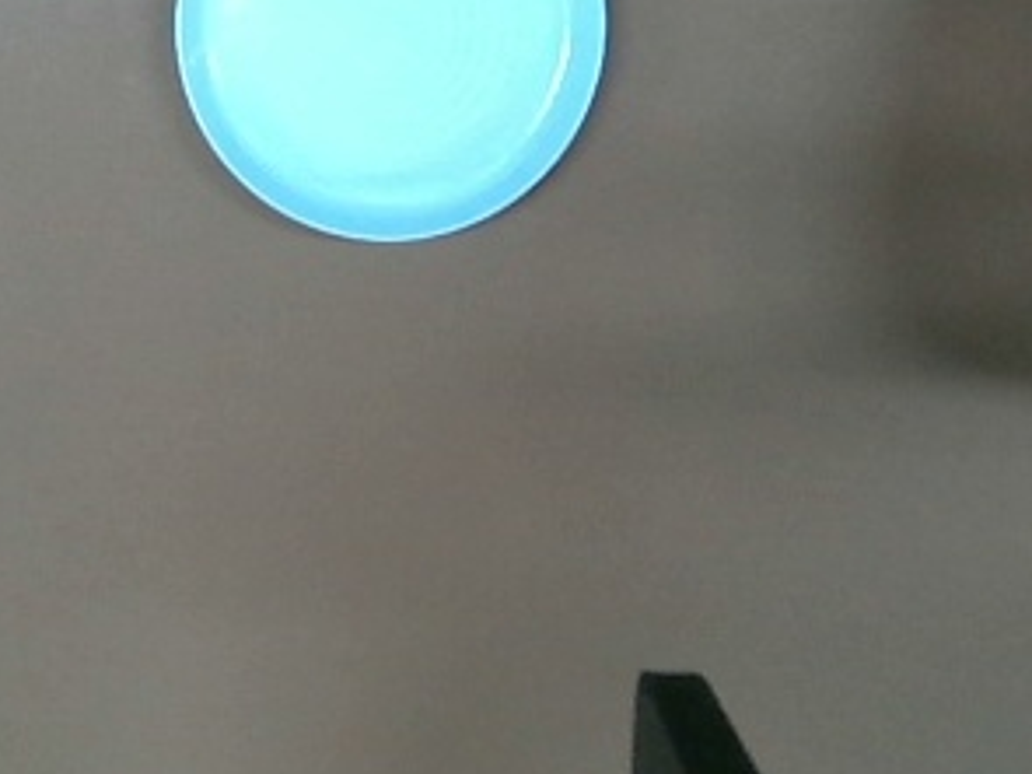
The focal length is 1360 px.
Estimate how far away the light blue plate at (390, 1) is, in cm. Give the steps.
Actual size ≈ 18.6 cm
Edges: (176, 24), (603, 24)
Apparent size = 603 - 176 = 427 px
Depth = focal length × actual size / apparent size = 1360 × 18.6 / 427 = 59.2 cm
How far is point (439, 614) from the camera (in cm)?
65.0
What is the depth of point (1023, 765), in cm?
65.1
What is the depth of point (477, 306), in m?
0.63
